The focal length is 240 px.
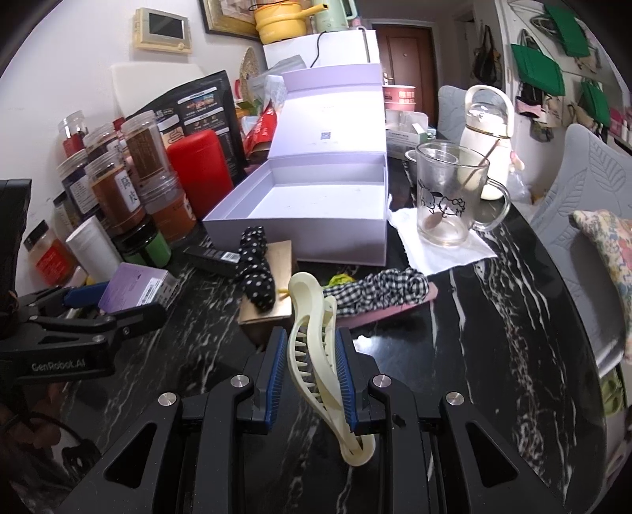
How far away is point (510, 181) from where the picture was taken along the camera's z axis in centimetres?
34.0

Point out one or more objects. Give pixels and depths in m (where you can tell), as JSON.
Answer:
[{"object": "polka-dot scrunchie", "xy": [257, 273], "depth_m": 0.194}, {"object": "checked scrunchie", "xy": [379, 289], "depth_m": 0.190}, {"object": "gold box", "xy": [280, 265], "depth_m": 0.227}, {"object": "open lavender gift box", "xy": [308, 206], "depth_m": 0.374}, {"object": "glass mug", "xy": [446, 198]}]

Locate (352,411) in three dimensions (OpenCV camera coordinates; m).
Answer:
(0.013, 0.045, 0.067)

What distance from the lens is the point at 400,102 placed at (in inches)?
17.62

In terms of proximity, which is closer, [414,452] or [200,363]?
[414,452]

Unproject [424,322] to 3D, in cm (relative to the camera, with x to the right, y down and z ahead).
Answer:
(10.2, 4.8, 19.8)

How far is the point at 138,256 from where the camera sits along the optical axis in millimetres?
284

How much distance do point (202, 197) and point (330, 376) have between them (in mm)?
389

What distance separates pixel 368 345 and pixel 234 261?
167 millimetres

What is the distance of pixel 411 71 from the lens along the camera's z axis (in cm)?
252.8

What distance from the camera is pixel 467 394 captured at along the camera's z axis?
142mm

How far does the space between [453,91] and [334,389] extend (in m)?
1.013

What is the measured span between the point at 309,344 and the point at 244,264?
0.362ft

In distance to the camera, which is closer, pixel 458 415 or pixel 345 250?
pixel 458 415

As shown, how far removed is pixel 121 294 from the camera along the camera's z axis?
0.153m

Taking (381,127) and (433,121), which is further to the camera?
(433,121)

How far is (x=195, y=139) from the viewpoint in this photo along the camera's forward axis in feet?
1.081

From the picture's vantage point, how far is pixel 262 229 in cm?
24.1
